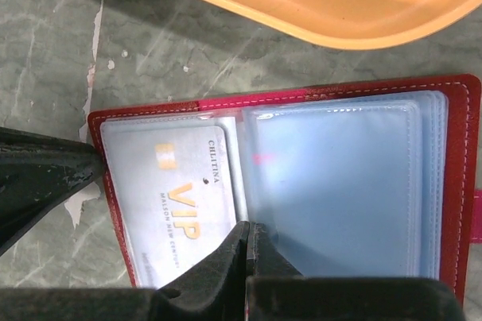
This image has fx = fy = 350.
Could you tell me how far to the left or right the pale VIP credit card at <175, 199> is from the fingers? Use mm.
left 34 mm
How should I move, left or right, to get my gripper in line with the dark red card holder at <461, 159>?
right
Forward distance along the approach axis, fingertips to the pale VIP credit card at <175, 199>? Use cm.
1.4 cm
